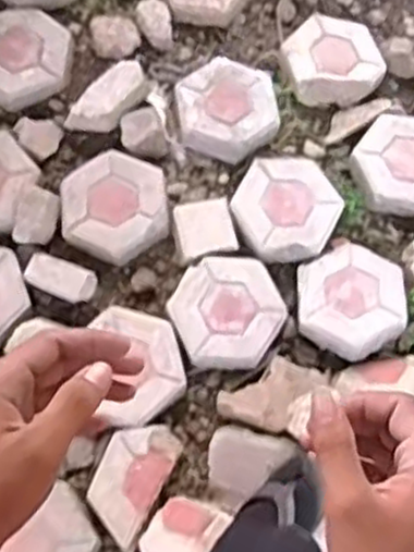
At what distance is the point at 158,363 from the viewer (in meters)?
1.467

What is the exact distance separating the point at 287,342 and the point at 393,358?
0.662ft

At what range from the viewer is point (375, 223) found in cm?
162.4

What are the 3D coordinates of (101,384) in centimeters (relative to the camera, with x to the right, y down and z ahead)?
(-5.6, 5.8, 44.7)

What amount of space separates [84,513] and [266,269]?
53.6 centimetres

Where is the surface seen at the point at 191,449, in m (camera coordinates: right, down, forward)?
(-0.027, 0.310, 1.501)

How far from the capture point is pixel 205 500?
144.7 cm

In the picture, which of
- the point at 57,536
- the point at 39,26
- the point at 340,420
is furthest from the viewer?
the point at 39,26

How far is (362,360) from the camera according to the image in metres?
1.506

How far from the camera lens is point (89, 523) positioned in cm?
140.3

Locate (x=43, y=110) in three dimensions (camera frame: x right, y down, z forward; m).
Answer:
(-0.337, -0.342, 1.697)

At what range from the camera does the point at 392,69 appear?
171.7 centimetres

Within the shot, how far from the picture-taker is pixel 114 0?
5.780 feet

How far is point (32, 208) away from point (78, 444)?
439mm

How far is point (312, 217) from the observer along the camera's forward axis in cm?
157.9

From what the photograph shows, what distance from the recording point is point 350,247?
156.2 centimetres

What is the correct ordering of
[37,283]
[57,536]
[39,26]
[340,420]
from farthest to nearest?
[39,26], [37,283], [57,536], [340,420]

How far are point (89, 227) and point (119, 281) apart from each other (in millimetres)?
118

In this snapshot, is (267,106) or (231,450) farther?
(267,106)

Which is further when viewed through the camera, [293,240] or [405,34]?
[405,34]

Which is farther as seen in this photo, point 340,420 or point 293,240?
point 293,240

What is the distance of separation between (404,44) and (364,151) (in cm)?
28.6

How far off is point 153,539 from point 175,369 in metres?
0.286
